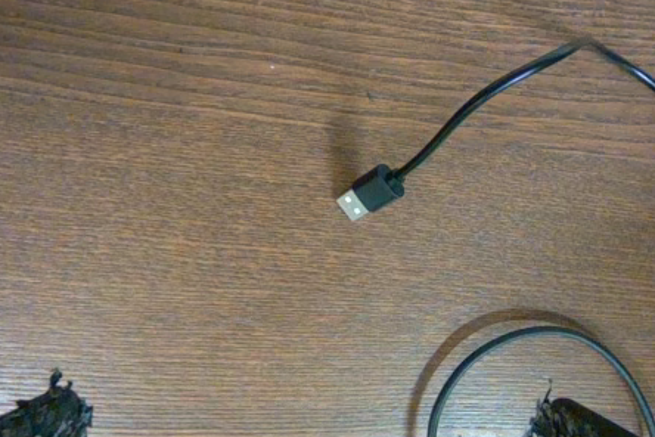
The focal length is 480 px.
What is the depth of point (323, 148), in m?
0.200
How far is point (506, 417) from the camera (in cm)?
21.9
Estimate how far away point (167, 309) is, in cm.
20.3
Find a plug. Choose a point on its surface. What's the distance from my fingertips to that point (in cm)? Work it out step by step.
Where the fingertips would meet: pixel (317, 420), depth ≈ 9.5 cm
Plug: pixel (375, 189), depth ≈ 18.5 cm
Ahead = object depth − fingertip depth = 18.5 − 9.5 = 9.0 cm
Right of the fingertips ≈ 2.1 cm
Down from the fingertips ≈ -5.7 cm
Distance = √(ahead² + right² + down²) = √(9.0² + 2.1² + (-5.7)²) = 10.9 cm
